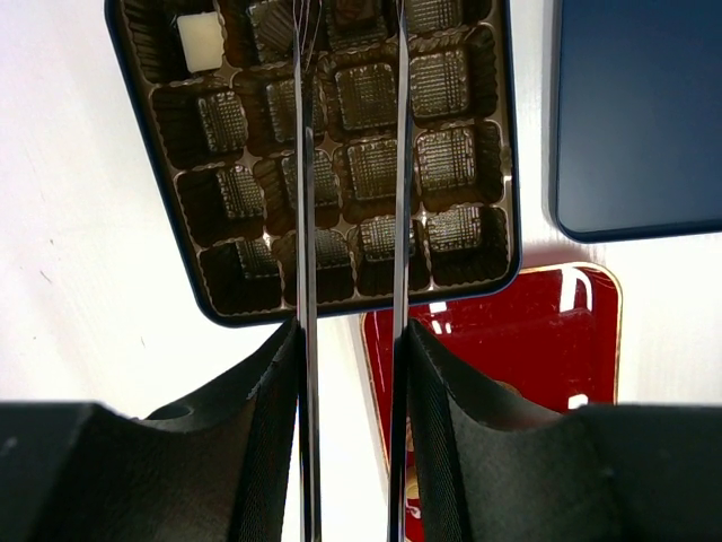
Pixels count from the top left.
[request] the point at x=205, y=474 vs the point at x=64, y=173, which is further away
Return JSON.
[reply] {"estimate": "point at x=64, y=173"}
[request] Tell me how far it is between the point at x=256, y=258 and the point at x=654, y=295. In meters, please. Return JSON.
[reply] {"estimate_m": 0.269}
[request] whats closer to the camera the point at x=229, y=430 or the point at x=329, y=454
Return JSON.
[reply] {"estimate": "point at x=229, y=430"}
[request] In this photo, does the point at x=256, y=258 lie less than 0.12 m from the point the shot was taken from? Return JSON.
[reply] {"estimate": false}
